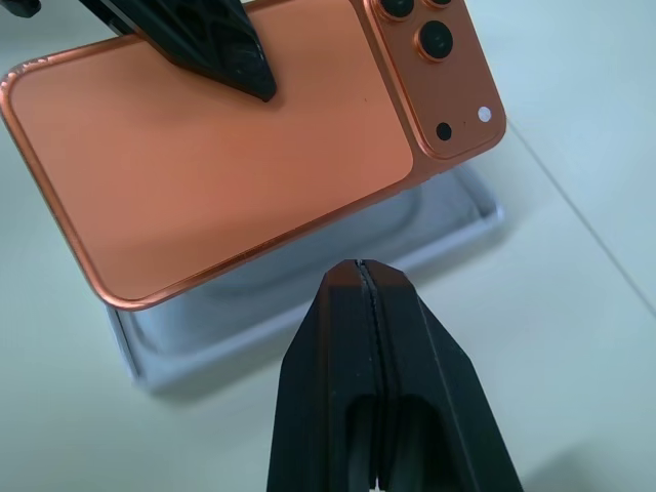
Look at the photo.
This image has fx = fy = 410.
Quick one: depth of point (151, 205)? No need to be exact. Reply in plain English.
Measured from the camera, point (151, 205) is 12 centimeters away.
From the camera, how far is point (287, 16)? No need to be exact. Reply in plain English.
Looking through the camera, point (287, 16) is about 14 centimeters away.
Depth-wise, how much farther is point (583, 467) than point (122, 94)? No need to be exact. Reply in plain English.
Point (583, 467) is farther from the camera than point (122, 94) by 7 centimeters.
